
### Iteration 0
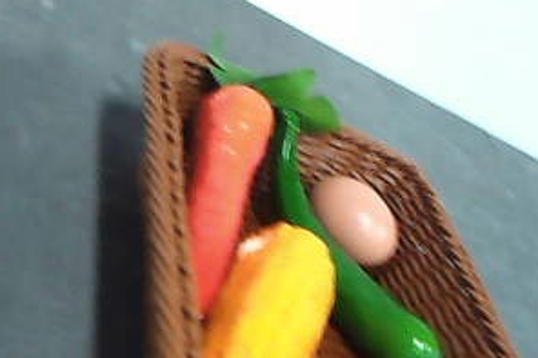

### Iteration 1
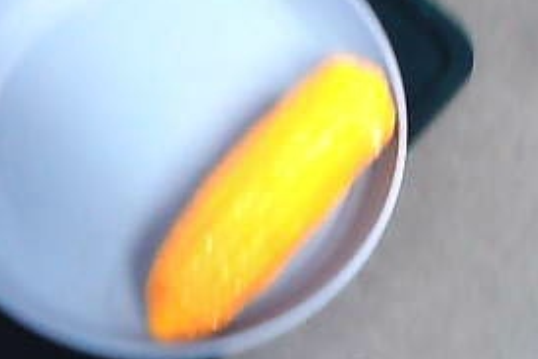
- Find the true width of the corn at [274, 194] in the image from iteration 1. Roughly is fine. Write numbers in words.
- Five centimetres.
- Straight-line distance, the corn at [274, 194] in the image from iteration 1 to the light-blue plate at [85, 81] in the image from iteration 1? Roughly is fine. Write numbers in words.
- Twelve centimetres.
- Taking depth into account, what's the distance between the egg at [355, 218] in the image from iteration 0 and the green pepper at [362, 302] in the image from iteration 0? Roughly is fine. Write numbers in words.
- Six centimetres.
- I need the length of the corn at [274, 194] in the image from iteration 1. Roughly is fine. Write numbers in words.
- Fourteen centimetres.
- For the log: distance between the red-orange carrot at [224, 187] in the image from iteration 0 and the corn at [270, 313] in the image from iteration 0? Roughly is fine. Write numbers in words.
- Nine centimetres.
